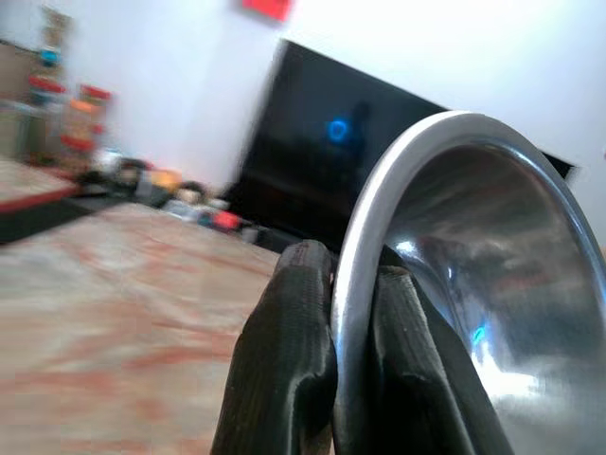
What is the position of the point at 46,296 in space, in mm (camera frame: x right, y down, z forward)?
(-283, 74, 417)

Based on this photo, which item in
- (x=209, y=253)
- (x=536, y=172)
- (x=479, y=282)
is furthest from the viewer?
(x=209, y=253)

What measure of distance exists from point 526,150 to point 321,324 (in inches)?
3.77

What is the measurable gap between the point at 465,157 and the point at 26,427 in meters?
0.331

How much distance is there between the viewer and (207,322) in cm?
47.7

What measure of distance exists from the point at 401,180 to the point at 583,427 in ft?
0.380

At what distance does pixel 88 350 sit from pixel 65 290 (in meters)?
0.111

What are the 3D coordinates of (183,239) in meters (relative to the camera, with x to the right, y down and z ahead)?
(-0.255, 0.023, 0.797)

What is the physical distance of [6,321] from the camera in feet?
1.183

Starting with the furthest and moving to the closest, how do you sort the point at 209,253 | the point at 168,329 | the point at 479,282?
the point at 209,253, the point at 168,329, the point at 479,282

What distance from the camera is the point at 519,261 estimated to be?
0.471ft

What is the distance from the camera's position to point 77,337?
14.67 inches

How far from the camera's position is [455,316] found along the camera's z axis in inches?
6.04

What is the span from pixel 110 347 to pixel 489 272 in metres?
0.363

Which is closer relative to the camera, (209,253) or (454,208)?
(454,208)

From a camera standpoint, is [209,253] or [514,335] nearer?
[514,335]

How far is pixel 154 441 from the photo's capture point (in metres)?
0.295

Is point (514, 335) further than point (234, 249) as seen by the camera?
No

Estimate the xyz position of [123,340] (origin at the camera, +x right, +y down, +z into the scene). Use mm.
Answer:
(-187, 115, 393)

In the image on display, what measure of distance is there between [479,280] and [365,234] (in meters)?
0.098

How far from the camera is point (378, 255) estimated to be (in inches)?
2.90

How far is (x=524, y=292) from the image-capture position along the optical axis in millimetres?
146

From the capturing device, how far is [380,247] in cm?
7.4
